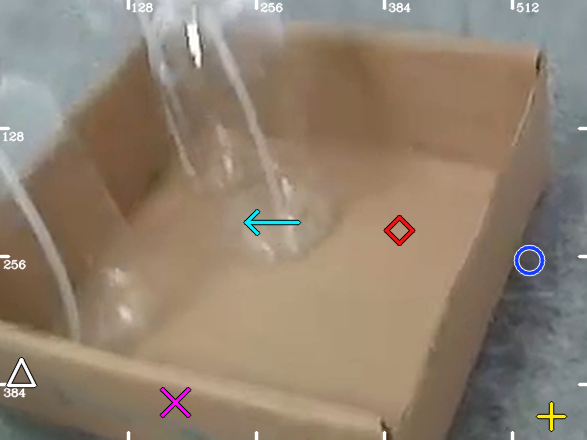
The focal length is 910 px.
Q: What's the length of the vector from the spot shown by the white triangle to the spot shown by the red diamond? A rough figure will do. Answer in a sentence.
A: The actual distance between the spot shown by the white triangle and the spot shown by the red diamond is close to 143 millimeters.
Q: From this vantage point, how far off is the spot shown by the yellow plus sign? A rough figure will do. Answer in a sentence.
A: The spot shown by the yellow plus sign sits 279 millimeters from the camera.
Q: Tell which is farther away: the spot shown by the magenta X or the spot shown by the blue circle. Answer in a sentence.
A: Seen from the camera, of the spot shown by the magenta X and the spot shown by the blue circle the further one is the spot shown by the blue circle.
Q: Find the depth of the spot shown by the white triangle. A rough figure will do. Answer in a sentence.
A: The estimated depth of the spot shown by the white triangle from the camera is 290 millimeters.
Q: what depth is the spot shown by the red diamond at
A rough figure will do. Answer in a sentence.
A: The image puts the spot shown by the red diamond at a depth of 349 millimeters.
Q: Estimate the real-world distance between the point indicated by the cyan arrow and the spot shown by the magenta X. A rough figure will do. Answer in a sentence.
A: Between the point indicated by the cyan arrow and the spot shown by the magenta X, the distance is 109 millimeters.
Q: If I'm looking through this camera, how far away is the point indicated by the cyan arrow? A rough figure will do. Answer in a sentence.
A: The range from the camera to the point indicated by the cyan arrow is 354 millimeters.
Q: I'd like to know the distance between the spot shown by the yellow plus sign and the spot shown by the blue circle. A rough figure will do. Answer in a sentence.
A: In the real scene, the spot shown by the yellow plus sign and the spot shown by the blue circle are separated by 67 millimeters, point to point.
